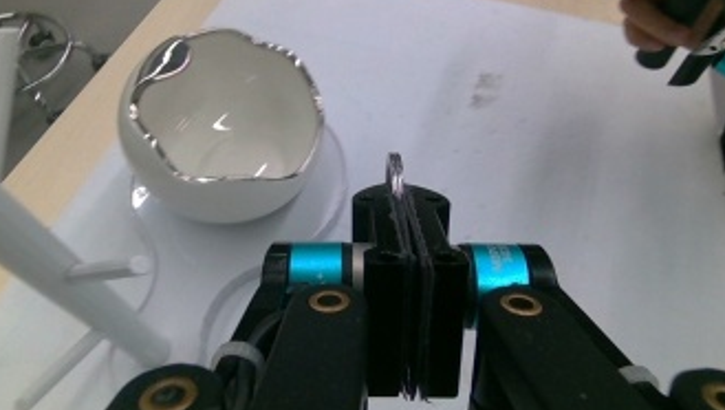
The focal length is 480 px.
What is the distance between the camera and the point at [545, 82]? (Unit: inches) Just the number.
18.1
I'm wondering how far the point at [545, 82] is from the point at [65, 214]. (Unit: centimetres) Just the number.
43.4
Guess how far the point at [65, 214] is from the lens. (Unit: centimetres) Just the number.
35.9
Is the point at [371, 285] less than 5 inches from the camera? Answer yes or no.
Yes.
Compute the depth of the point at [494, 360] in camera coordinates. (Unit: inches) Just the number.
2.7
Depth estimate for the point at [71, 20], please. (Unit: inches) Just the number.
53.2
